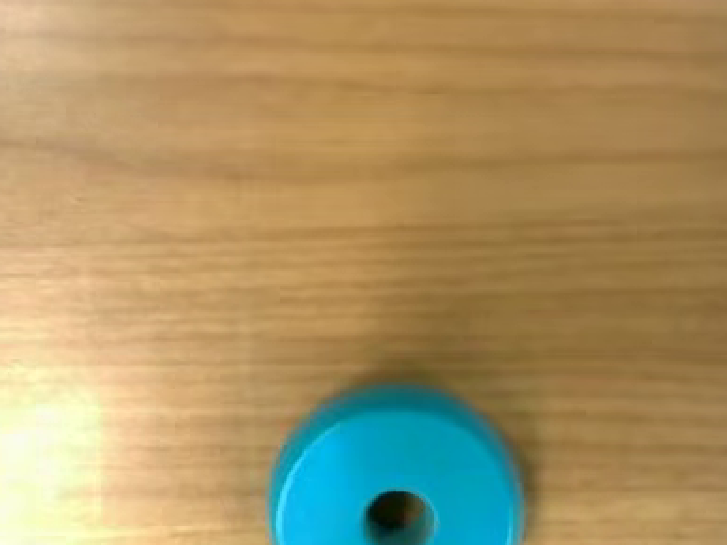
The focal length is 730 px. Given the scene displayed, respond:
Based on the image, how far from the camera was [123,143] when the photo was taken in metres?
0.190

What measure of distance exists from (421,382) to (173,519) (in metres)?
0.076

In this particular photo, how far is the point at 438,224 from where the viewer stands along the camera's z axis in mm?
190

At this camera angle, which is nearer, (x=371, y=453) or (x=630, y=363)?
(x=371, y=453)

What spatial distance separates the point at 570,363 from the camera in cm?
19.1

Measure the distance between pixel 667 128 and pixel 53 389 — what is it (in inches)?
6.86

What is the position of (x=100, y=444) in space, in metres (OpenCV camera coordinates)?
(-0.070, 0.046, 0.192)

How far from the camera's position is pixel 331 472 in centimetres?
17.0

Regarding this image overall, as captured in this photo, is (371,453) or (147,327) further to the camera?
(147,327)

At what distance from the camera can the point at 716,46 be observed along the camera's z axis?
0.189m

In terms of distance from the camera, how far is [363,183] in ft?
0.623

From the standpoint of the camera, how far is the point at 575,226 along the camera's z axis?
0.190 m

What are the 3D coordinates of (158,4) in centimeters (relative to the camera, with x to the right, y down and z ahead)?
(-5.1, -6.7, 18.8)

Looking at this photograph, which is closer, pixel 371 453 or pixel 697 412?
pixel 371 453

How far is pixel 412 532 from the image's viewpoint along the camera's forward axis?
180mm

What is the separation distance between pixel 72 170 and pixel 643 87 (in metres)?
0.148

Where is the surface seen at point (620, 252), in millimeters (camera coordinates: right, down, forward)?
(68, -5, 190)

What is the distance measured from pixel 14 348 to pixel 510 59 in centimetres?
14.8

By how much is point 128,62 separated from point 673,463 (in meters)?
0.177

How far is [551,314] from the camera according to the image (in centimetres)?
19.1

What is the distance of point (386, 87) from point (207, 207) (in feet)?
0.180
